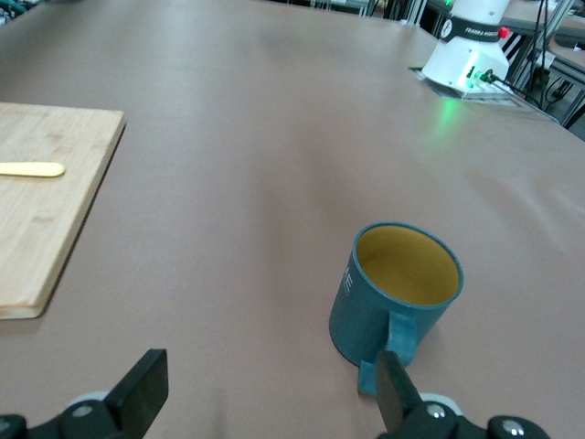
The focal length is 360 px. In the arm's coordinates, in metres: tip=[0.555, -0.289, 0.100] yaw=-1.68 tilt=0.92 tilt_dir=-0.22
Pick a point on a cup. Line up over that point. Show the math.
Cup: at (403, 276)
Spot straight below the gripper: (259, 432)
Gap right in the picture ~ 0.111 m
Gap up in the picture ~ 0.107 m
Picture right, in the arm's axes = (cos(yaw), sin(yaw)) = (cos(-1.68), sin(-1.68)) = (-0.109, -0.994)
Picture up, in the arm's axes = (-sin(yaw), cos(yaw)) = (0.994, -0.109)
Move = gap right * picture right + gap up * picture up = 0.111 * (-0.109, -0.994) + 0.107 * (0.994, -0.109) = (0.094, -0.122) m
Goal = tip + move = (0.555, -0.289) + (0.094, -0.122) = (0.649, -0.411) m
Length of the move = sqrt(0.094**2 + (-0.122)**2) = 0.154 m
Already lined up (within 0.02 m)? 0.154 >= 0.02, so no
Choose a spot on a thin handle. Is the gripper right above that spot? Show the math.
Thin handle: at (16, 168)
Spot straight below the gripper: (259, 432)
Gap right in the picture ~ -0.269 m
Gap up in the picture ~ 0.232 m
Picture right, in the arm's axes = (cos(yaw), sin(yaw)) = (cos(-1.68), sin(-1.68)) = (-0.109, -0.994)
Picture up, in the arm's axes = (-sin(yaw), cos(yaw)) = (0.994, -0.109)
Move = gap right * picture right + gap up * picture up = -0.269 * (-0.109, -0.994) + 0.232 * (0.994, -0.109) = (0.260, 0.242) m
Goal = tip + move = (0.555, -0.289) + (0.260, 0.242) = (0.815, -0.047) m
Length of the move = sqrt(0.260**2 + 0.242**2) = 0.355 m
Lined up (within 0.02 m)? 0.355 >= 0.02, so no
